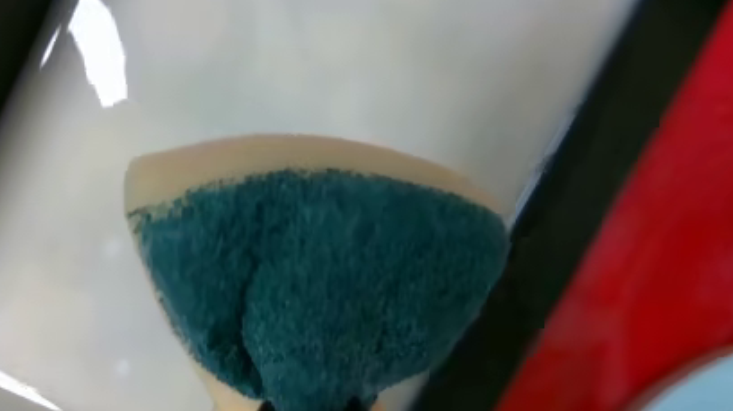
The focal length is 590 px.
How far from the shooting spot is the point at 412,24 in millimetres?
200

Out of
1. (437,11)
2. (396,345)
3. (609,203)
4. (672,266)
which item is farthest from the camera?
(672,266)

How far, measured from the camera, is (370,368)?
88 millimetres

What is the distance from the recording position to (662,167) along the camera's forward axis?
0.219 m

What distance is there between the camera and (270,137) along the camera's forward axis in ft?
0.582

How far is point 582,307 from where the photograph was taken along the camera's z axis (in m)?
0.221

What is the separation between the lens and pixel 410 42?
20.1 cm

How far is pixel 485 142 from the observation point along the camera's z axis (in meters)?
0.208

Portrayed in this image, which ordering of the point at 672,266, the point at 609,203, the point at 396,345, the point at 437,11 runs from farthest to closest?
the point at 672,266 → the point at 437,11 → the point at 609,203 → the point at 396,345

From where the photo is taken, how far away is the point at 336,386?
84 mm

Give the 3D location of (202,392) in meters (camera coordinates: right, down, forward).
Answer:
(-0.060, 0.068, 0.204)

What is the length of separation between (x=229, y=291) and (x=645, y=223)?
18.3 centimetres

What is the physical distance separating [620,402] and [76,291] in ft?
0.672

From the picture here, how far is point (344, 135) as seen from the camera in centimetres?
20.1

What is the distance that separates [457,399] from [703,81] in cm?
14.2

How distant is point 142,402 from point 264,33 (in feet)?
0.450

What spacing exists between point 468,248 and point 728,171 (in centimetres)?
17.2

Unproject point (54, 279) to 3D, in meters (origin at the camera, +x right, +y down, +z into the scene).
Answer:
(-0.108, 0.025, 0.192)

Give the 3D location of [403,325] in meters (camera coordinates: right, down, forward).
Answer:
(0.005, 0.019, 0.091)

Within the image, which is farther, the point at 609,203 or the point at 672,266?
the point at 672,266

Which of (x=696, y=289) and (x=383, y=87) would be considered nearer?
(x=383, y=87)

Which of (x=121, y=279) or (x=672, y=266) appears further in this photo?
(x=672, y=266)

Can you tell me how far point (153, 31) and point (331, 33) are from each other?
0.059 metres
